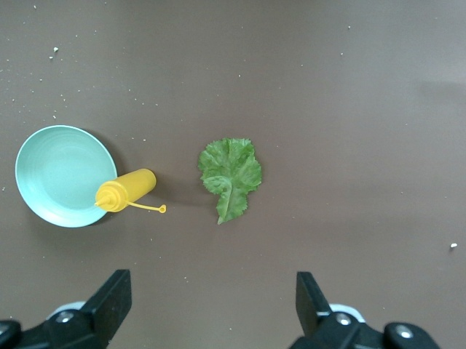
If your gaze crosses the photo side to side and lands on the lettuce earlier than the yellow squeeze bottle at (119,193), which edge is it heading toward, right or left? -> Left.
If I drag the yellow squeeze bottle at (119,193) straight away from the lettuce, which way does it move in the image, left or right? -> Left.
